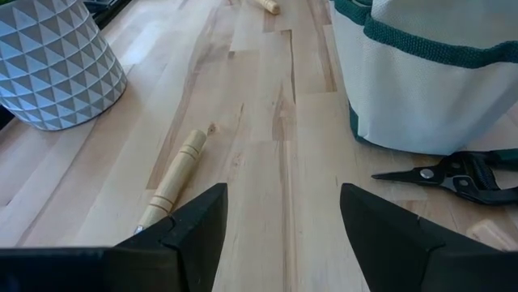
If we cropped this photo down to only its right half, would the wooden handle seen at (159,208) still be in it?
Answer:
No
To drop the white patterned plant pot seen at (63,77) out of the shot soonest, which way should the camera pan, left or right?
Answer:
Right
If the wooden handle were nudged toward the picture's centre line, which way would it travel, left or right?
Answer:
Right
